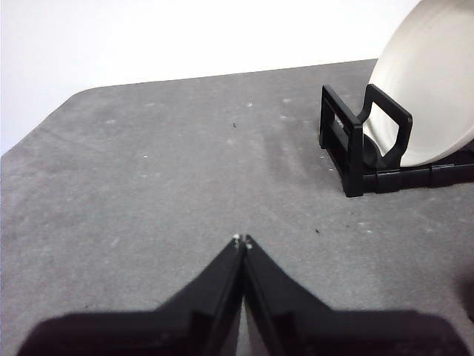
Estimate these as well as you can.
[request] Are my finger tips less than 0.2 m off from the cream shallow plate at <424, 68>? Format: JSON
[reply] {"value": false}
